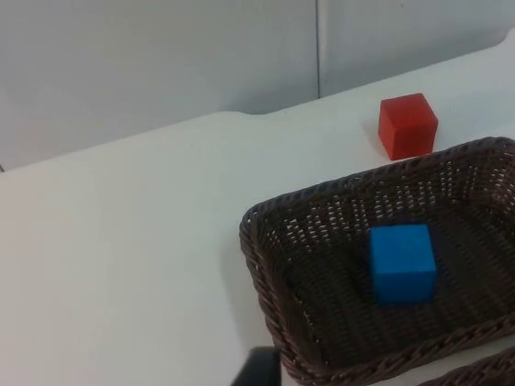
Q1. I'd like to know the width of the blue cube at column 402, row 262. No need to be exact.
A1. approx. 5 cm

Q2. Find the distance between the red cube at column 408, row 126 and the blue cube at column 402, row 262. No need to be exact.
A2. approx. 19 cm

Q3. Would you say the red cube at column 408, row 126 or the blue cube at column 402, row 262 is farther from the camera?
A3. the red cube

